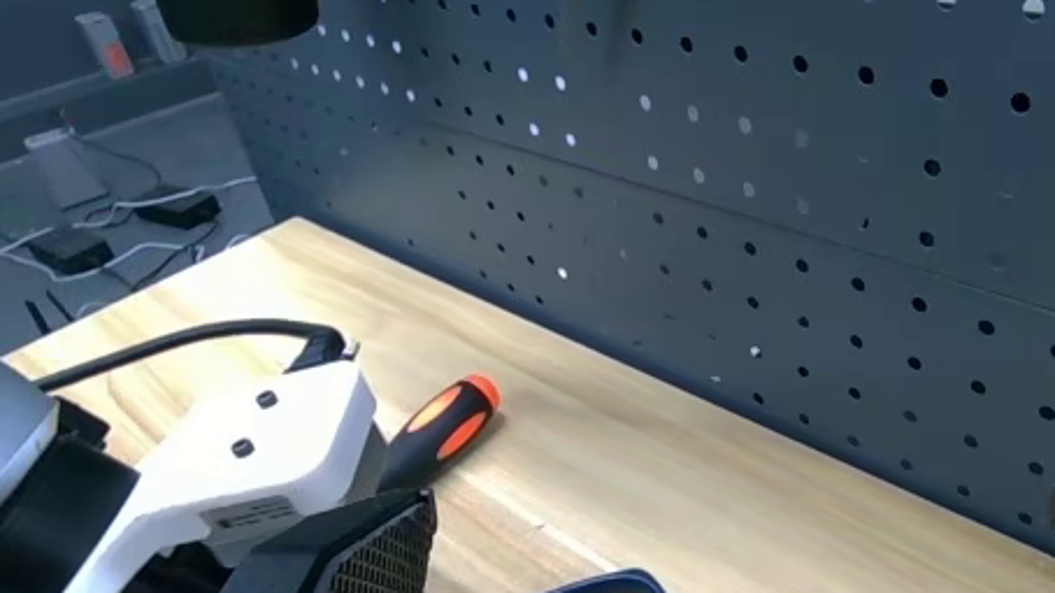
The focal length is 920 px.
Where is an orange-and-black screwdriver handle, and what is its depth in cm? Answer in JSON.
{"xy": [451, 422], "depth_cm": 41.9}
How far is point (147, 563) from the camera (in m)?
0.25
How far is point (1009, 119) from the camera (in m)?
0.28
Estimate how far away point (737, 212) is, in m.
0.38
